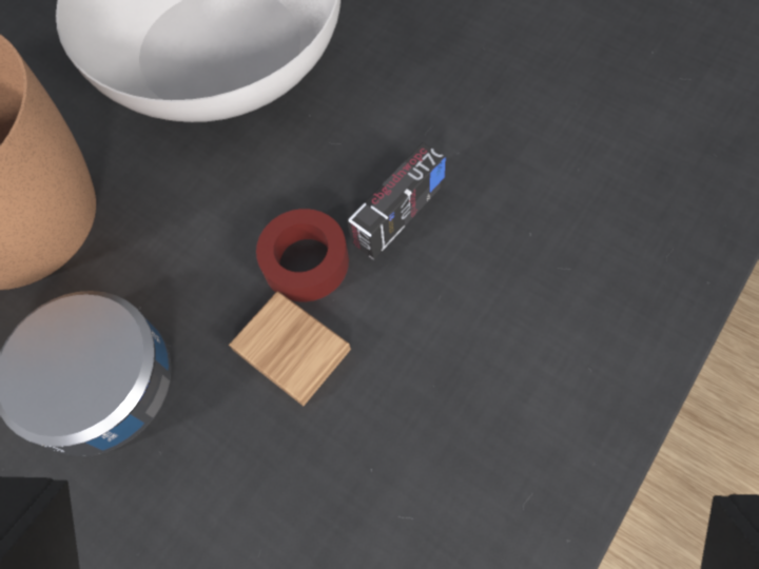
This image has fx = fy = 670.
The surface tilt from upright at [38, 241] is 8 degrees.
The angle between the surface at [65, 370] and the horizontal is 0 degrees.
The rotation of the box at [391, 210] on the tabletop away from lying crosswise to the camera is 50 degrees.
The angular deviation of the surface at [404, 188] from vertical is 89 degrees.
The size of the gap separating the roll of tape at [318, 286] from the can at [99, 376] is 2.6 in.
